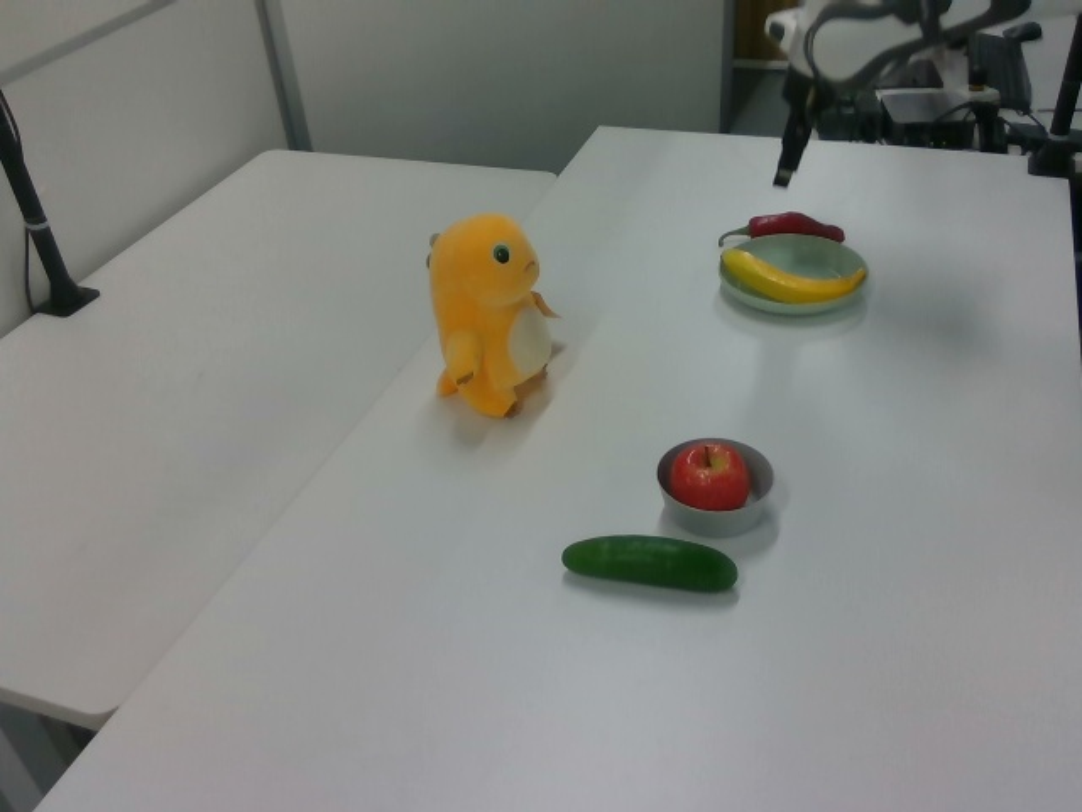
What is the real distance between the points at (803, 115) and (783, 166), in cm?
6.9
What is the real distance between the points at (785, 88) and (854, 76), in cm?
20.6
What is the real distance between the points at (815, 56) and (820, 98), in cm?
17.1
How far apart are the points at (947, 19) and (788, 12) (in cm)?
32.6
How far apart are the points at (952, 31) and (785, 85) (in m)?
0.32
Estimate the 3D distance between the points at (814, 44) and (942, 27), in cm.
15.0
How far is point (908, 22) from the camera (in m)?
1.09
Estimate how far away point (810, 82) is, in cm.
132.9
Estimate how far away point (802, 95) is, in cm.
134.3
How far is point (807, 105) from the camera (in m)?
1.35
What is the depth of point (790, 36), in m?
1.31
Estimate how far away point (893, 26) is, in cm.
110.3
